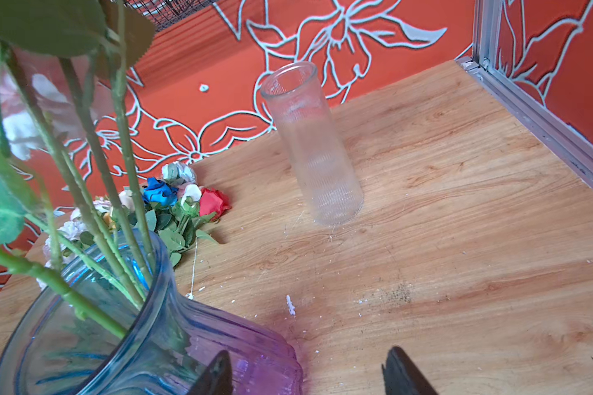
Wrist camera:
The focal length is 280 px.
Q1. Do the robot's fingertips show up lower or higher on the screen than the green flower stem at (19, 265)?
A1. lower

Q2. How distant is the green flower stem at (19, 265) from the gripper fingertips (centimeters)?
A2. 11.7cm

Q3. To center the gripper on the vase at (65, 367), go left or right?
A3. left

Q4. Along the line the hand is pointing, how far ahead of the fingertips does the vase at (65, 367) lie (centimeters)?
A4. 4.3cm

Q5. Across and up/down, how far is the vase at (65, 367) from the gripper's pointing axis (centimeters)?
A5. 14.0cm to the left, then 6.4cm down

